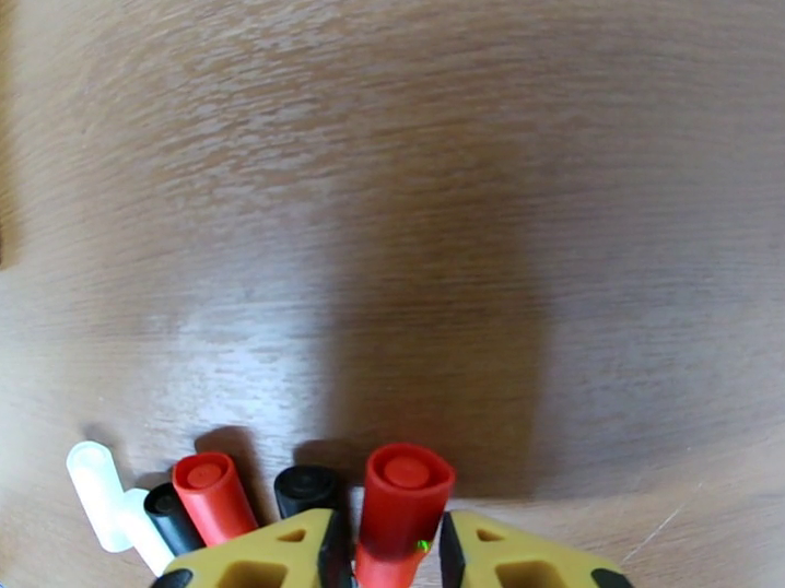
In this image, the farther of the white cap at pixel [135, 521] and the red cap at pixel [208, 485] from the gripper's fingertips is the white cap.
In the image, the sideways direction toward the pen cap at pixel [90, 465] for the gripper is left.
